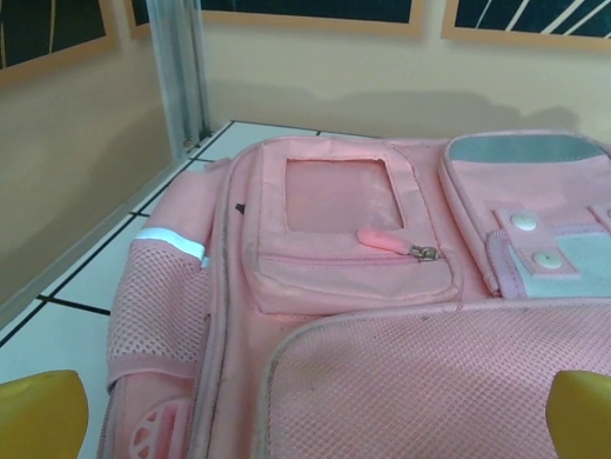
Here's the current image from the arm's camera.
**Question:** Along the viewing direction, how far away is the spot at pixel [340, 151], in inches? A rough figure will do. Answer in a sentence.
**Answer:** The estimated depth of the spot at pixel [340, 151] from the camera is 13 in.

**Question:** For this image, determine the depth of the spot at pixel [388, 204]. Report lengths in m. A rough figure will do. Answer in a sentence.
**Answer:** The distance between the lens and the spot at pixel [388, 204] is 0.29 m.

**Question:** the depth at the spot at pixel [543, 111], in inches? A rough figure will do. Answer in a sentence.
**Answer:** The z-distance from the camera to the spot at pixel [543, 111] is 17 in.

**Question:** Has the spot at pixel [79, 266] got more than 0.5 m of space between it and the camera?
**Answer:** No

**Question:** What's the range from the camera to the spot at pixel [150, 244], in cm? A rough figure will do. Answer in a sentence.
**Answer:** In camera coordinates, the spot at pixel [150, 244] has a depth of 26 cm.

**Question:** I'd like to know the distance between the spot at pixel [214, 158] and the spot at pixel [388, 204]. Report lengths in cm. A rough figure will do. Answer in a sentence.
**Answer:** In the real scene, the spot at pixel [214, 158] and the spot at pixel [388, 204] are separated by 21 cm, point to point.

